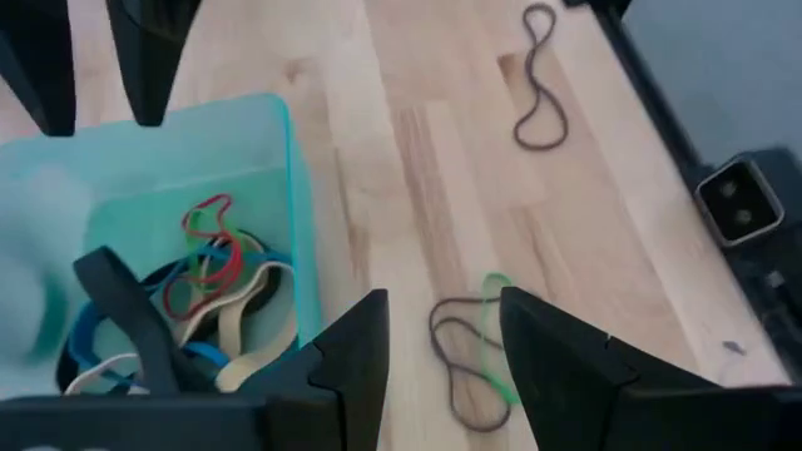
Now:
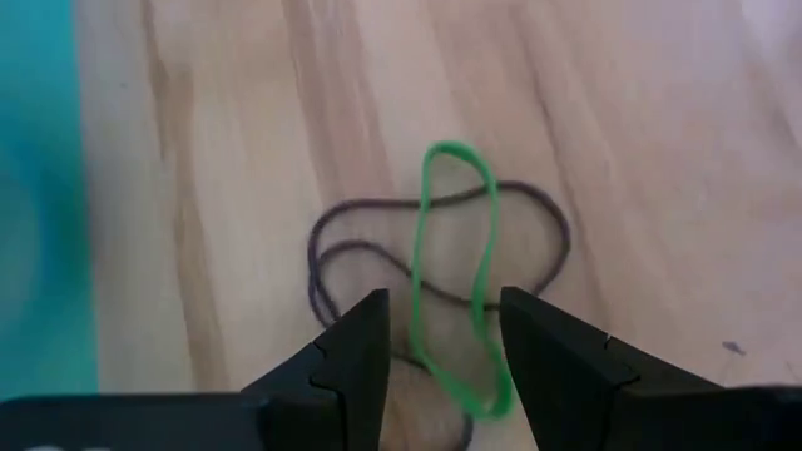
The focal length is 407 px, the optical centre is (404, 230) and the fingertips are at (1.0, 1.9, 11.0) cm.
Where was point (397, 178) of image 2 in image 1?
[470, 288]
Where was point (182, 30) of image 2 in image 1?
[363, 210]
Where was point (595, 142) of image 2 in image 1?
[564, 274]
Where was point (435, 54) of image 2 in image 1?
[486, 229]
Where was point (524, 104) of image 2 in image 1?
[529, 254]
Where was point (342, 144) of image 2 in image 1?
[443, 271]
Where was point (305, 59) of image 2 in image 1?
[423, 229]
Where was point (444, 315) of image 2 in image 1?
[496, 354]
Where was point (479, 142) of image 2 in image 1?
[509, 272]
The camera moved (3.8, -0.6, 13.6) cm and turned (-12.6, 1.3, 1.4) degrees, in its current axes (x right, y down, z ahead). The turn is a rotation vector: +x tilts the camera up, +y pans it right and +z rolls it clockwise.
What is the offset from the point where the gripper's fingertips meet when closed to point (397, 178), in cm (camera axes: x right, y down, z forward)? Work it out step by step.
Match in image 1: (470, 288)
Lens distortion: small
Corrected for the turn = (470, 288) rotated by (12.6, -1.3, -1.4) degrees = (460, 197)
Parallax in x = 460 - 397 = 63 px
Pixels from centre = 460 - 404 = 56 px
Depth = (focal length · move right - pixels from centre · move ahead) / parallax = (407 · 3.8 - 56 · 13.6) / 63 = (1546.6 - 761.6) / 63 = 785 / 63 = 12.5 cm
Right of the camera = (x - centre x) · depth / focal length = (397 - 404) · 12.5 / 407 = -0.2 cm
Down from the camera = (y - centre y) · depth / focal length = (178 - 230) · 12.5 / 407 = -1.6 cm
From the fingertips = (right, down, depth) - fingertips = (-0.2, -1.6, 12.5) - (1.0, 1.9, 11.0) = (-1.2, -3.5, 1.5) cm
Is that point where the fingertips would close? no
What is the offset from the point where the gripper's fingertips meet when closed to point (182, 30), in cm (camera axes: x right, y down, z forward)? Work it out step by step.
Match in image 1: (363, 210)
Lens distortion: small
Corrected for the turn = (363, 210) rotated by (12.6, -1.3, -1.4) degrees = (350, 119)
Parallax in x = 350 - 182 = 168 px
Pixels from centre = 350 - 404 = -54 px
Depth = (focal length · move right - pixels from centre · move ahead) / parallax = (407 · 3.8 - (-54) · 13.6) / 168 = (1546.6 - (-734.4)) / 168 = 2281 / 168 = 13.6 cm
Right of the camera = (x - centre x) · depth / focal length = (182 - 404) · 13.6 / 407 = -7.4 cm
Down from the camera = (y - centre y) · depth / focal length = (30 - 230) · 13.6 / 407 = -6.7 cm
From the fingertips = (right, down, depth) - fingertips = (-7.4, -6.7, 13.6) - (1.0, 1.9, 11.0) = (-8.4, -8.6, 2.6) cm
Is that point where the fingertips would close? no
